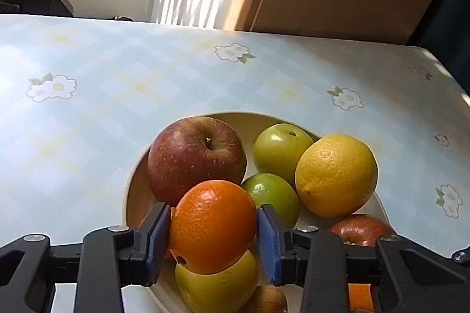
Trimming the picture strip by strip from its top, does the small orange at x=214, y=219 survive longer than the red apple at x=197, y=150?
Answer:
yes
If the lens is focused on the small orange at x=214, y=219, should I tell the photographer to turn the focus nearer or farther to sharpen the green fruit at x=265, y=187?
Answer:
farther
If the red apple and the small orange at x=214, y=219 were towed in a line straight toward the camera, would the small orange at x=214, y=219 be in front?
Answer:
yes
